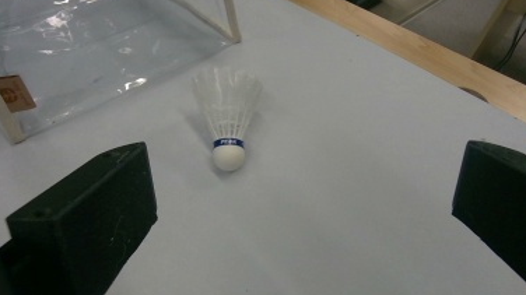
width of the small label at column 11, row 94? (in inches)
0.7 in
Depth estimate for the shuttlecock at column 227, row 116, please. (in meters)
0.276 m
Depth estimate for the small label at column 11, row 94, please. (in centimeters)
24.0 cm
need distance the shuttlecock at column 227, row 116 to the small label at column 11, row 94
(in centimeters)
16.9 cm
